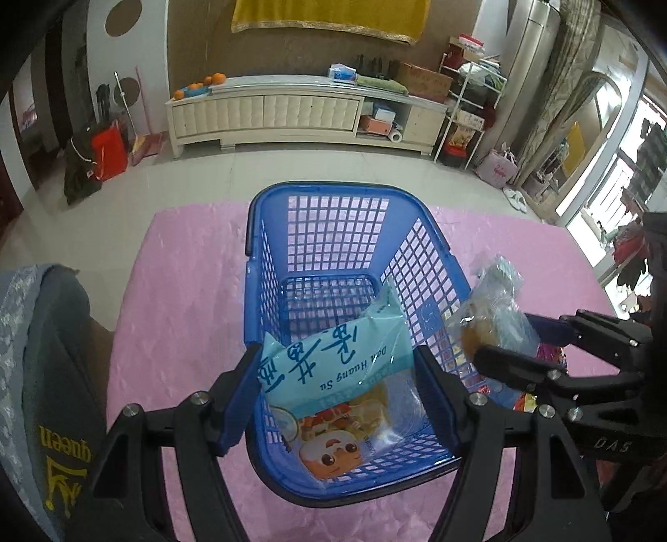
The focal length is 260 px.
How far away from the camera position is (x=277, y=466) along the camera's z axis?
0.344 ft

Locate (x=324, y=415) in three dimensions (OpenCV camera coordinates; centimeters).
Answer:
(-0.5, 5.6, 9.6)

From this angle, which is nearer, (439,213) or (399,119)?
(439,213)

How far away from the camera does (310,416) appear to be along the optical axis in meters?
0.094

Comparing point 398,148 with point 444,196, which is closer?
point 444,196

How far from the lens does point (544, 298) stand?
382 mm

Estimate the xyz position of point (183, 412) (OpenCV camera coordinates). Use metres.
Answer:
(-0.047, 0.041, 0.060)

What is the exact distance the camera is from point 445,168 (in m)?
1.521

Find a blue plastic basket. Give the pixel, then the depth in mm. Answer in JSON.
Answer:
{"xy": [334, 196], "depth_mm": 249}

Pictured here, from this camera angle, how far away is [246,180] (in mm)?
1101

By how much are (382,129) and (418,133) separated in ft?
0.833

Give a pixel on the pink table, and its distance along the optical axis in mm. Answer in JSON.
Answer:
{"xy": [179, 292], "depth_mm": 280}

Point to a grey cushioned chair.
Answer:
(38, 375)

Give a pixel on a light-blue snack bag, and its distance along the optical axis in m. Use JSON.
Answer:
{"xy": [334, 367], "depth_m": 0.099}

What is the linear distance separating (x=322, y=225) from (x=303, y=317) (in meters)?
0.105

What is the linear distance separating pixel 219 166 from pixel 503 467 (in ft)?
4.915

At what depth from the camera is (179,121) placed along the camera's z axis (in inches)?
39.37

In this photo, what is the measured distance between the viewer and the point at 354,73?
107.5 cm

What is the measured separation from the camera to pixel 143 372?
212 mm

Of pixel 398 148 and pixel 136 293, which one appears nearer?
pixel 136 293

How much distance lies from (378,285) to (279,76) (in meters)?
1.487
